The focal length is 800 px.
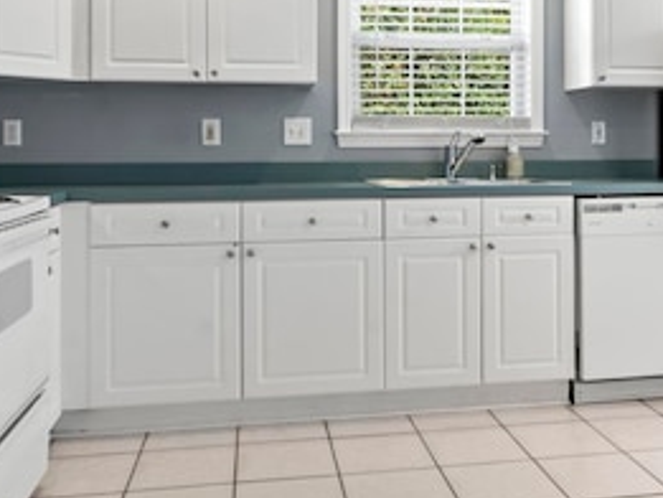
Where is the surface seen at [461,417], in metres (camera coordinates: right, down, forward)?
(0.53, 0.67, 3.29)

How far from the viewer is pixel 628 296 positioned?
3321 millimetres

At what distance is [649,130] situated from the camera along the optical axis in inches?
153

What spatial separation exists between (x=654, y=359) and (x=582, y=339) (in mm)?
340

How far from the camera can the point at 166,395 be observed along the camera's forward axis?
3.18 meters

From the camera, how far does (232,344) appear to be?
10.4 ft

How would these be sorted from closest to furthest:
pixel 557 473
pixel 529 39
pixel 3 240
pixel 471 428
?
pixel 3 240, pixel 557 473, pixel 471 428, pixel 529 39

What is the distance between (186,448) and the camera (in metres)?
3.06

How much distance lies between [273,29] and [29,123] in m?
1.14

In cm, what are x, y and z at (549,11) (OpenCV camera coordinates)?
(107, -116, 375)

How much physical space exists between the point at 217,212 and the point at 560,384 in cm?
160

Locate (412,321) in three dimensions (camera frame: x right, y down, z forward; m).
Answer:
(0.33, 0.28, 3.24)

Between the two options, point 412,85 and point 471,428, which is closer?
point 471,428

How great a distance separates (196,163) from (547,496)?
206 cm

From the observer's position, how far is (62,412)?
3.19 metres

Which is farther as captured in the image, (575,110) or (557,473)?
(575,110)

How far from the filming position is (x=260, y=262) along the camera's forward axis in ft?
10.3

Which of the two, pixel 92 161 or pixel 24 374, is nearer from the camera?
pixel 24 374

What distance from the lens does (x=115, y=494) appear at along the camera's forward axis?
8.81 ft

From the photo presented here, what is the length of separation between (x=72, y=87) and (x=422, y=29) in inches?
63.3

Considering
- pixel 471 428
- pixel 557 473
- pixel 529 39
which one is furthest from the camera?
pixel 529 39

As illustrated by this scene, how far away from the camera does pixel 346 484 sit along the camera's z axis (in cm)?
268

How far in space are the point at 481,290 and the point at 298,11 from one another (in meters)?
1.41
